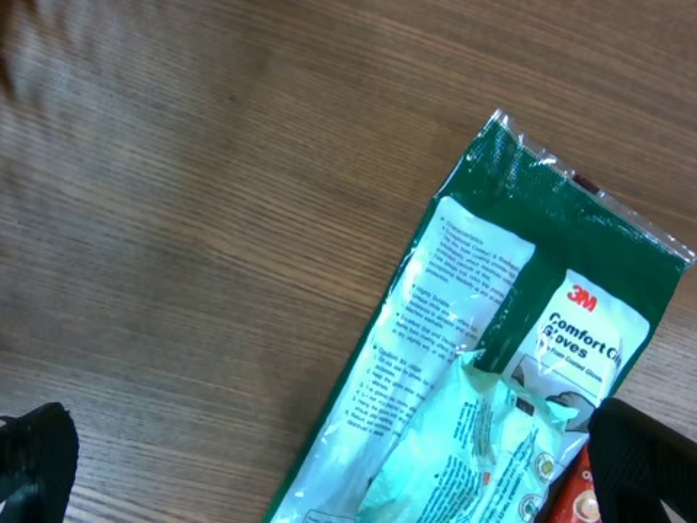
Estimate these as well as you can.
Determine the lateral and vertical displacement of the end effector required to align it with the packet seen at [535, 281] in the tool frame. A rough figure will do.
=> Right by 9 centimeters, down by 4 centimeters
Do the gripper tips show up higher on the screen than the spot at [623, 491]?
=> Yes
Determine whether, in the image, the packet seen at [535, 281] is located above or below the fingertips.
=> Above
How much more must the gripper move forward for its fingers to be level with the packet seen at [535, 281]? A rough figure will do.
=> 13 centimeters
